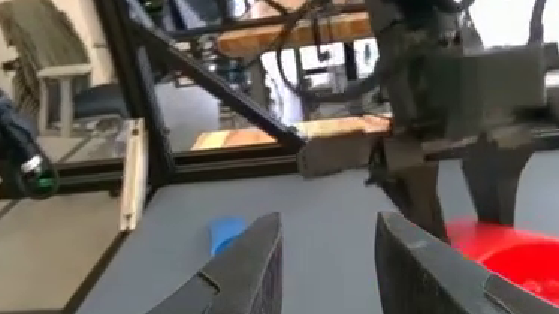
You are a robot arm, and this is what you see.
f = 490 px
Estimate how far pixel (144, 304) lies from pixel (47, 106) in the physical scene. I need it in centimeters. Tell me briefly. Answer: Roughly 261.1 cm.
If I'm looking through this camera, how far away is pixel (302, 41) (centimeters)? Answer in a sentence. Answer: Its depth is about 223.4 cm.
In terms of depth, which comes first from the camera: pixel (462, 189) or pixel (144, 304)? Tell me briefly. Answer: Pixel (144, 304).
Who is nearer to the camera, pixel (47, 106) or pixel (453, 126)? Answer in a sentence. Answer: Pixel (453, 126) is closer to the camera.
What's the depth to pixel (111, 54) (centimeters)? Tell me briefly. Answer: Somewhere near 66.3 cm.
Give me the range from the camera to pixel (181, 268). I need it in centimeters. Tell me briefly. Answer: 54.4 cm or so.
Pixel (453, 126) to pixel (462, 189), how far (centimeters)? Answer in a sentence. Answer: I'd say 34.7 cm.
